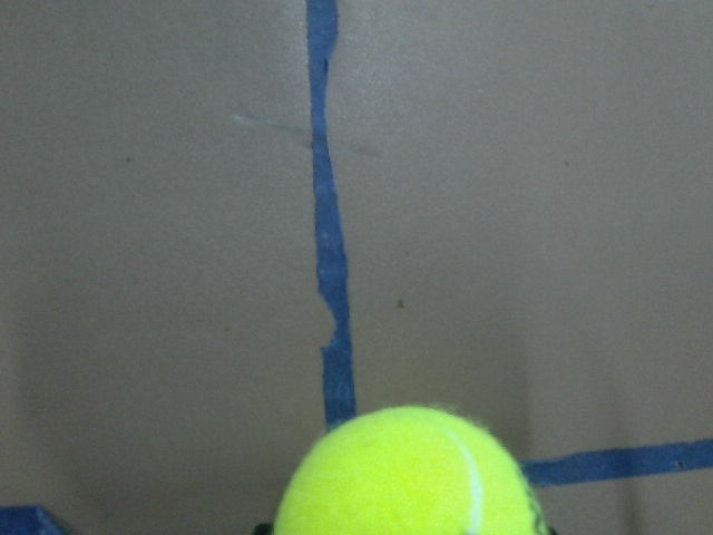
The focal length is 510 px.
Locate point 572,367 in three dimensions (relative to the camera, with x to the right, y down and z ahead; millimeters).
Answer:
(72, 34, 172)

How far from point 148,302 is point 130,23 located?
88mm

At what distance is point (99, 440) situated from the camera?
155 mm

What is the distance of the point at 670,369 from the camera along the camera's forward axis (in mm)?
176

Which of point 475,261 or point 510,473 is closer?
point 510,473

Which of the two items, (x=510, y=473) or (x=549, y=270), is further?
(x=549, y=270)

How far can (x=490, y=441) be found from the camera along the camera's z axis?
14.4cm

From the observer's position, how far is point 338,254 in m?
0.165

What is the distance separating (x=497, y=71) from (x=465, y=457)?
0.407 feet

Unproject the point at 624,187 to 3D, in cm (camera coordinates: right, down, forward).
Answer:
(9.2, -2.7, 17.7)

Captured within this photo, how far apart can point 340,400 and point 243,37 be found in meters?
0.120

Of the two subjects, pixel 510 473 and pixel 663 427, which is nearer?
pixel 510 473

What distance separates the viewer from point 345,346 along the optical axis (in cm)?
16.4

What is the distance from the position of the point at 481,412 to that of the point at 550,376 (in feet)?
0.087

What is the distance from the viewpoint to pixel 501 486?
0.424ft

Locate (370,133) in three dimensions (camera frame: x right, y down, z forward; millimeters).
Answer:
(4, -43, 169)

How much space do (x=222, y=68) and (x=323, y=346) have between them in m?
0.094

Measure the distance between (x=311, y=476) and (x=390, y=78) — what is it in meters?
0.124

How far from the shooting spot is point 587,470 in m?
0.171

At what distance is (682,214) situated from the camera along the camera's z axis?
17.9 cm

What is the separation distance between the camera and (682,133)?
0.593ft
